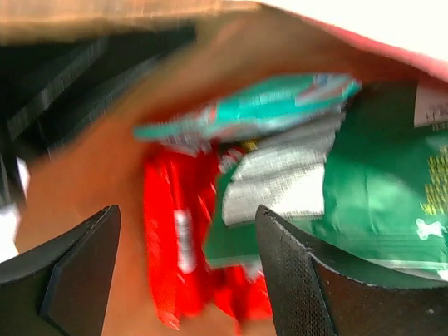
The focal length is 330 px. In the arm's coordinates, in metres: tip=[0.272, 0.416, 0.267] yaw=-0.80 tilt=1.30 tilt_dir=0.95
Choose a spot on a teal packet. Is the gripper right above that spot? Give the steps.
Teal packet: at (278, 103)
Spot straight below the gripper: (225, 223)
Error right in the picture ~ 0.040 m
Error up in the picture ~ 0.054 m
Picture right, in the arm's axes = (cos(yaw), sin(yaw)) = (cos(-0.80), sin(-0.80)) = (0.697, -0.717)
Picture up, in the arm's axes = (-sin(yaw), cos(yaw)) = (0.717, 0.697)
Move = error right * picture right + error up * picture up = 0.040 * (0.697, -0.717) + 0.054 * (0.717, 0.697) = (0.067, 0.009) m
New position = tip + move = (0.272, 0.416) + (0.067, 0.009) = (0.339, 0.425) m
Length of the move = sqrt(0.067**2 + 0.009**2) = 0.068 m
Lined up (within 0.02 m)? 0.068 >= 0.02, so no
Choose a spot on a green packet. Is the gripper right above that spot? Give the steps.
Green packet: at (386, 178)
Spot straight below the gripper: (225, 223)
Error right in the picture ~ 0.080 m
Error up in the picture ~ 0.008 m
Picture right, in the arm's axes = (cos(yaw), sin(yaw)) = (cos(-0.80), sin(-0.80)) = (0.697, -0.717)
Picture up, in the arm's axes = (-sin(yaw), cos(yaw)) = (0.717, 0.697)
Move = error right * picture right + error up * picture up = 0.080 * (0.697, -0.717) + 0.008 * (0.717, 0.697) = (0.061, -0.052) m
New position = tip + move = (0.272, 0.416) + (0.061, -0.052) = (0.333, 0.364) m
Length of the move = sqrt(0.061**2 + (-0.052)**2) = 0.080 m
Lined up (within 0.02 m)? 0.080 >= 0.02, so no
